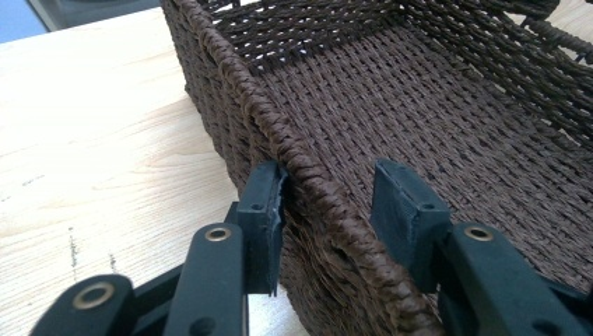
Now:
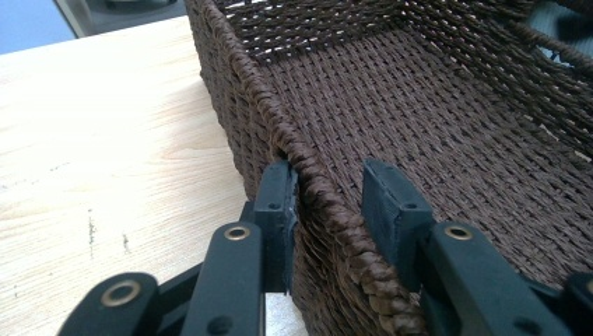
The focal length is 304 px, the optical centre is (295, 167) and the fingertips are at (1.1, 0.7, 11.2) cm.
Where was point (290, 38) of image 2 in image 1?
[283, 41]
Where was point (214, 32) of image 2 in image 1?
[201, 41]
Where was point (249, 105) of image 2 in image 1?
[242, 110]
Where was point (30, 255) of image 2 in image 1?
[5, 283]
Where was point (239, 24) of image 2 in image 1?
[227, 30]
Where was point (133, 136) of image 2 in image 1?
[114, 142]
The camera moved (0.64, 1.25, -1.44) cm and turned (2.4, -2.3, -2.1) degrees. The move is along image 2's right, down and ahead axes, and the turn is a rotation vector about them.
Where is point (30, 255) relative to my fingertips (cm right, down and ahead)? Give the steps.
Match in image 1: (5, 283)
Lens distortion: small
Corrected for the turn = (5, 283) rotated by (-2.4, 2.3, 2.1) degrees = (19, 283)
Disparity in y = 283 - 255 = 28 px
Pixels from centre = 283 - 167 = 116 px
Depth = (focal length × move down - pixels from centre × move ahead) / disparity = (304 × 1.25 - 116 × (-1.44)) / 28 = (380 - (-167.04)) / 28 = 547.04 / 28 = 19.5 cm
Right of the camera ≈ -17.2 cm
Down from the camera ≈ 5.7 cm
Offset = (right, down, depth) - fingertips = (-17.2, 5.7, 19.5) - (1.1, 0.7, 11.2) = (-18.3, 5.0, 8.3) cm
Is that point where the fingertips would close? no
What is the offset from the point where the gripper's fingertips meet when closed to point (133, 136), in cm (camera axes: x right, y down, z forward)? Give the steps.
Match in image 1: (114, 142)
Lens distortion: small
Corrected for the turn = (114, 142) rotated by (-2.4, 2.3, 2.1) degrees = (131, 149)
Disparity in y = 149 - 136 = 13 px
Pixels from centre = 149 - 167 = -18 px
Depth = (focal length × move down - pixels from centre × move ahead) / disparity = (304 × 1.25 - (-18) × (-1.44)) / 13 = (380 - 25.92) / 13 = 354.08 / 13 = 27.2 cm
Right of the camera = (x - centre x) × depth / focal length = (133 - 295) × 27.2 / 304 = -14.5 cm
Down from the camera = (y - centre y) × depth / focal length = (136 - 167) × 27.2 / 304 = -2.8 cm
Offset = (right, down, depth) - fingertips = (-14.5, -2.8, 27.2) - (1.1, 0.7, 11.2) = (-15.6, -3.5, 16.0) cm
Is that point where the fingertips would close? no
